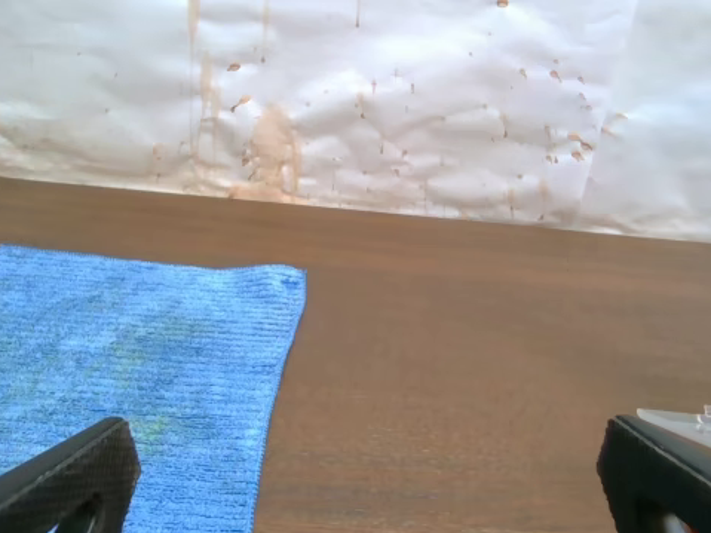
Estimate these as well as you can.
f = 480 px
<question>How far away from the viewer does the point at (112, 97) sit?
A: 573mm
B: 60mm
C: 127mm
D: 270mm</question>
<answer>A</answer>
<question>Could you tell me how far apart the point at (55, 72) and the point at (51, 37) really are?
A: 130mm
B: 37mm
C: 19mm
D: 69mm</question>
<answer>B</answer>
<question>I want the one farther from the camera, the point at (230, 502) or the point at (51, 37).
A: the point at (51, 37)
B: the point at (230, 502)</question>
<answer>A</answer>
<question>So how far away from us is the point at (291, 468) in this picture?
A: 176mm
B: 284mm</question>
<answer>B</answer>
<question>Give me the range from the camera to the point at (538, 508).
A: 28mm
B: 129mm
C: 275mm
D: 60mm</question>
<answer>C</answer>
<question>Find the real distance, not the image one, between the point at (112, 97) and the point at (291, 468).
A: 501mm
B: 941mm</question>
<answer>A</answer>
<question>What's the camera's distance to the point at (55, 72)?
A: 60mm
B: 267mm
C: 126mm
D: 563mm</question>
<answer>D</answer>
